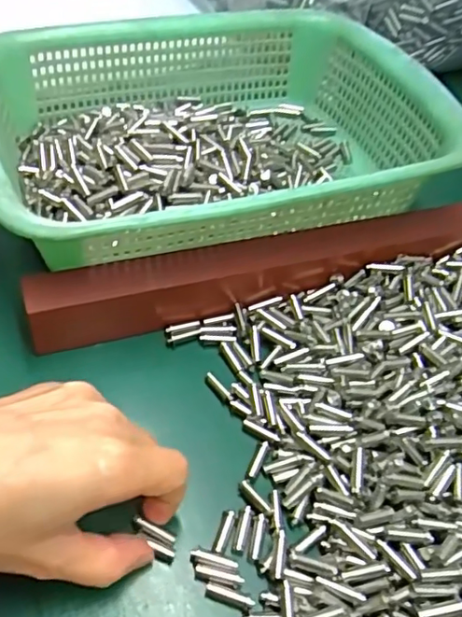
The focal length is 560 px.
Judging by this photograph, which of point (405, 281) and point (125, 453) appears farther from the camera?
point (405, 281)

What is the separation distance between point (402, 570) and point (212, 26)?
1.297ft

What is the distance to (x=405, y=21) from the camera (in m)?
0.54

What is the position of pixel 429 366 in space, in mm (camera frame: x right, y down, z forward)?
(111, 33, 319)

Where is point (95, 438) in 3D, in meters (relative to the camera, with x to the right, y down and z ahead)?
(-0.049, 0.047, 0.201)

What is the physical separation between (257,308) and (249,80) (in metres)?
0.23

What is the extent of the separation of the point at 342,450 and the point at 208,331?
10.3cm

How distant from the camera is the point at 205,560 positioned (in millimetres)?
242

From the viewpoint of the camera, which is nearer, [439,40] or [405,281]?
[405,281]

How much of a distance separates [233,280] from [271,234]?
3.5 centimetres

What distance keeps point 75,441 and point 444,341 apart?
0.22 metres

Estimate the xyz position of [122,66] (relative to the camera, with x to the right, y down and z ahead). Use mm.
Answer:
(-83, -185, 435)

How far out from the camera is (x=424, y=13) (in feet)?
1.73

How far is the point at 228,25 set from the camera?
44.8 centimetres

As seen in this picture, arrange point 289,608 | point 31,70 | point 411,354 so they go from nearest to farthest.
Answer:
point 289,608
point 411,354
point 31,70

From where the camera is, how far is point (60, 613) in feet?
0.73

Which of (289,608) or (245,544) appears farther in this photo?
(245,544)

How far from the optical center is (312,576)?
24.1cm

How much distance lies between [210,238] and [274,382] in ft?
0.29

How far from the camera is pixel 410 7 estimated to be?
52.8 centimetres

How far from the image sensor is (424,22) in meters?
0.53

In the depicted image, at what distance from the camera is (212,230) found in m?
0.32

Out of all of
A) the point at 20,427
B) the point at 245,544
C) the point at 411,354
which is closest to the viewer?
the point at 20,427
